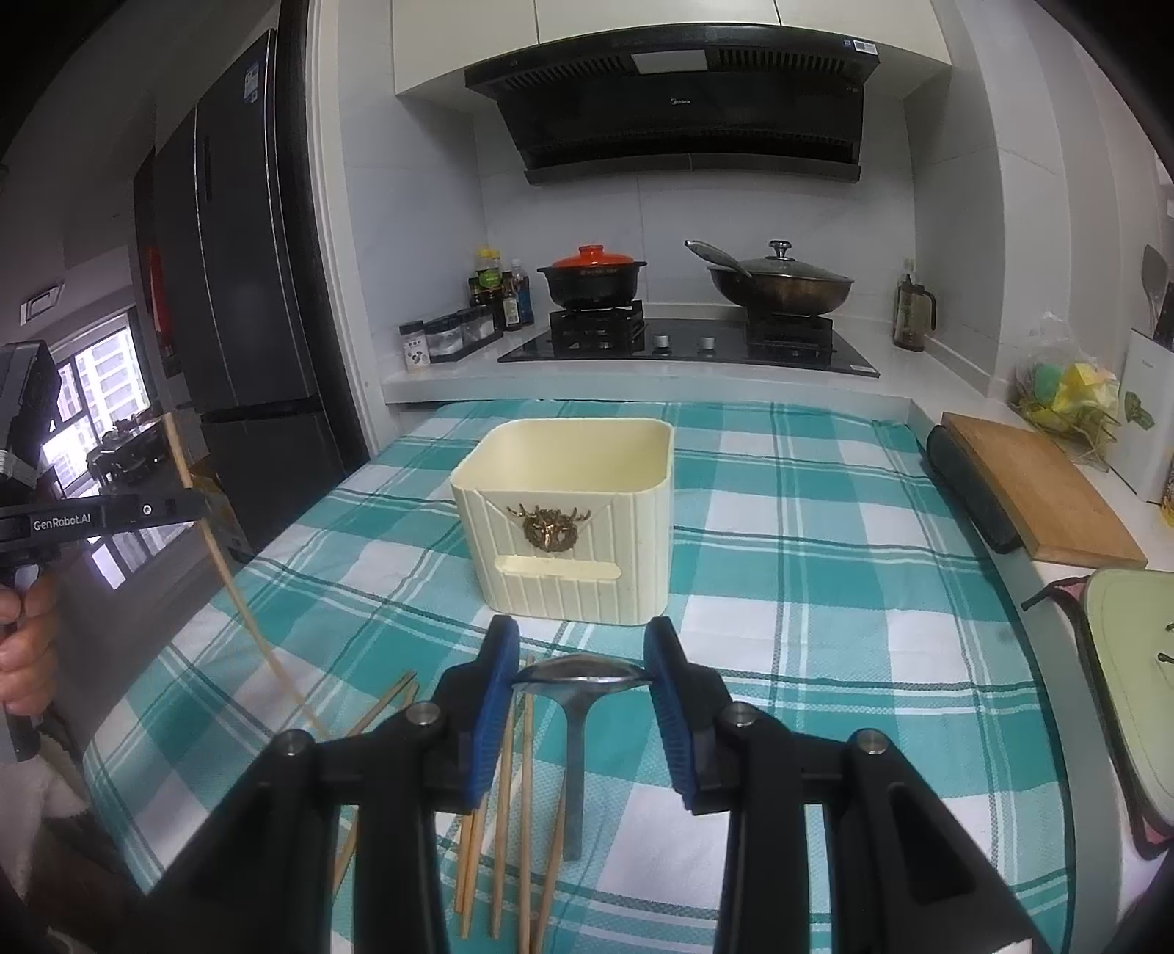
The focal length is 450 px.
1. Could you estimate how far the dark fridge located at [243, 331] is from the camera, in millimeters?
Around 864 mm
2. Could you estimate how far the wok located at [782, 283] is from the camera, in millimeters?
Around 692 mm
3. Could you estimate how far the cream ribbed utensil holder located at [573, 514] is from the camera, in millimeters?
Around 294 mm
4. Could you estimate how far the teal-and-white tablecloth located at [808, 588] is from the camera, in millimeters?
Around 350 mm
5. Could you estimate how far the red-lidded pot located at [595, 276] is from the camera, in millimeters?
Around 853 mm
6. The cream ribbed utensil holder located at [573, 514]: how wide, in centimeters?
Around 15.0 cm
